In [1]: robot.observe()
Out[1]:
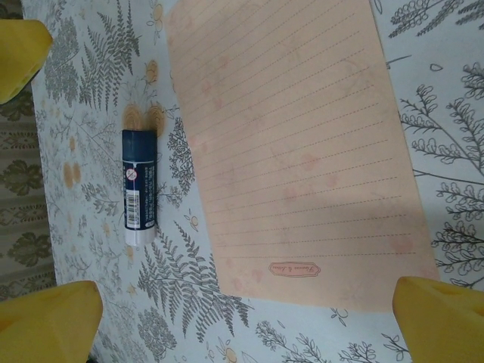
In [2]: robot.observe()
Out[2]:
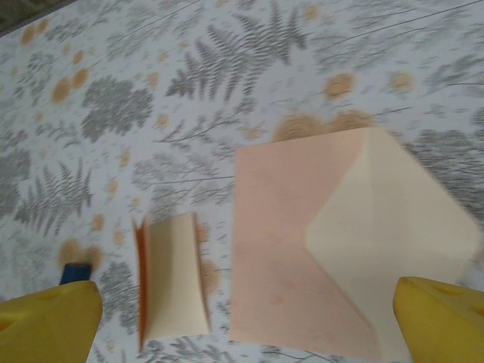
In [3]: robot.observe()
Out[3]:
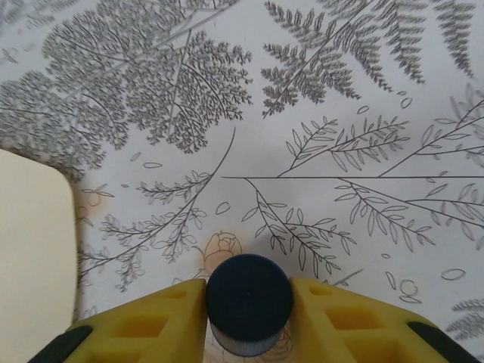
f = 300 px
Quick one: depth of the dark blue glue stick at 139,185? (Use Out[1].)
23.9 cm
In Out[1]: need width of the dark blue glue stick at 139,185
2.6 cm
